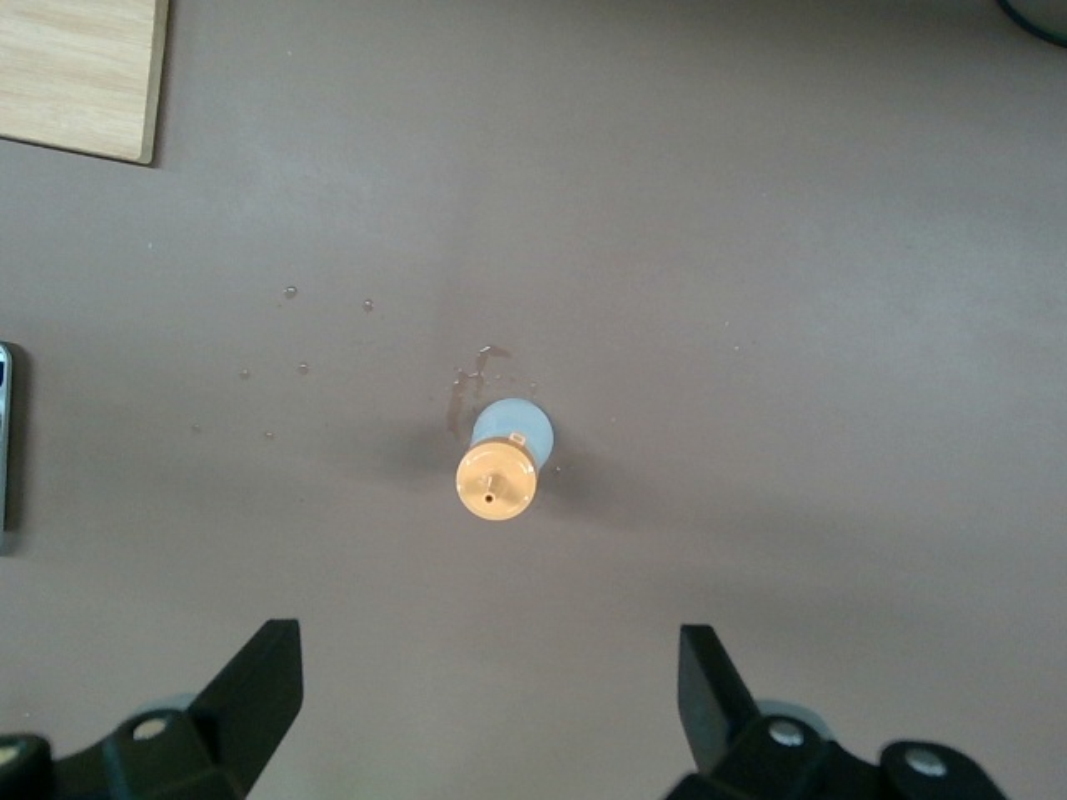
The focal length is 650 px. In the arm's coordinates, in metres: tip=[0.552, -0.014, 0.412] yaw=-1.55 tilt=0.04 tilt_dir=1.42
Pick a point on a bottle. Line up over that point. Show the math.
Bottle: pixel (502, 464)
Going straight down, the gripper lands at: (539, 423)
Gap right in the image ≈ -0.020 m
Gap up in the image ≈ -0.009 m
Image right, in the arm's axes = (cos(yaw), sin(yaw)) = (cos(-1.55), sin(-1.55)) = (0.021, -1.000)
Image up, in the arm's axes = (-sin(yaw), cos(yaw)) = (1.000, 0.021)
Move = gap right × image right + gap up × image up = -0.020 × (0.021, -1.000) + (-0.009) × (1.000, 0.021) = (-0.009, 0.020) m
Target = tip + move = (0.552, -0.014) + (-0.009, 0.020) = (0.543, 0.006) m
Distance to move = √((-0.009)² + 0.020²) = 0.022 m
Lined up before the move (within 0.02 m)? 0.022 ≥ 0.02, so no
